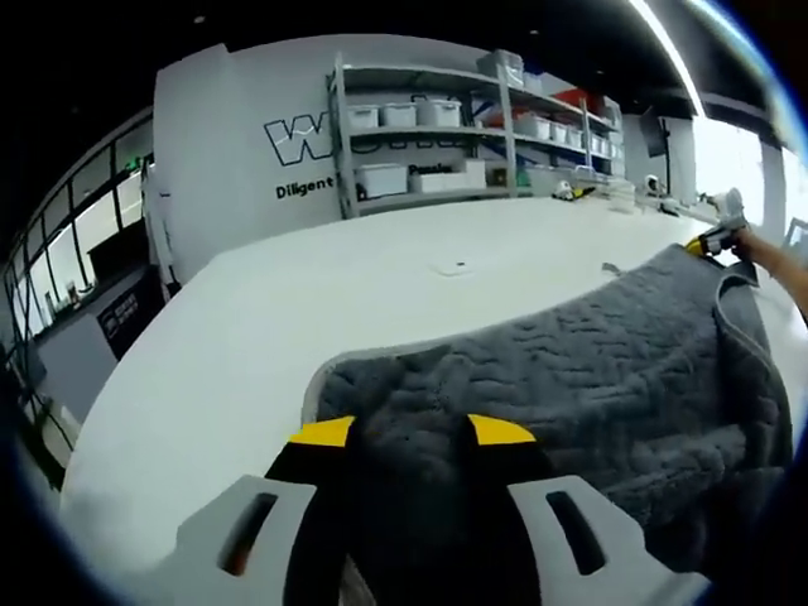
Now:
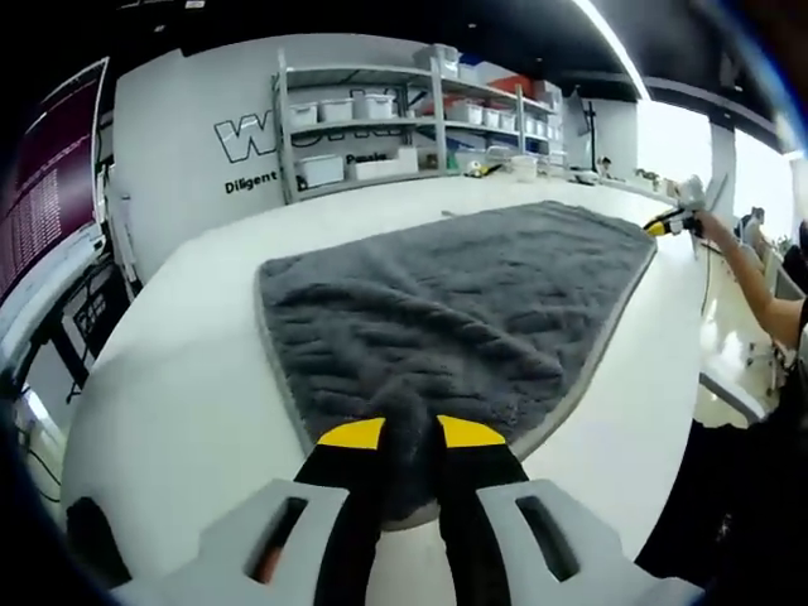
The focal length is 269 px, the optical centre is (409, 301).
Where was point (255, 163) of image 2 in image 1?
[309, 167]
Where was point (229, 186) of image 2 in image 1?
[280, 190]
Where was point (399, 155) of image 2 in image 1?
[467, 169]
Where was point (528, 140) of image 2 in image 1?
[593, 159]
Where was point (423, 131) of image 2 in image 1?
[488, 144]
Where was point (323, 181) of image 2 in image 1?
[385, 191]
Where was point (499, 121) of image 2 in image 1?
[566, 137]
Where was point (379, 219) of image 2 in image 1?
[521, 266]
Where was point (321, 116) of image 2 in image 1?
[382, 120]
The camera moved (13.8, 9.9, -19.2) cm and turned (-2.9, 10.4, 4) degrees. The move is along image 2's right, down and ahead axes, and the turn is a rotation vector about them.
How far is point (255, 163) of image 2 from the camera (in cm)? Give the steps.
Same point in image 1: (309, 167)
Lens distortion: too large to triangulate
Estimated depth ≈ 203.6 cm
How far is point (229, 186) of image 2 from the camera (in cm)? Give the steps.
Same point in image 1: (280, 190)
Lens distortion: too large to triangulate
Estimated depth ≈ 196.5 cm
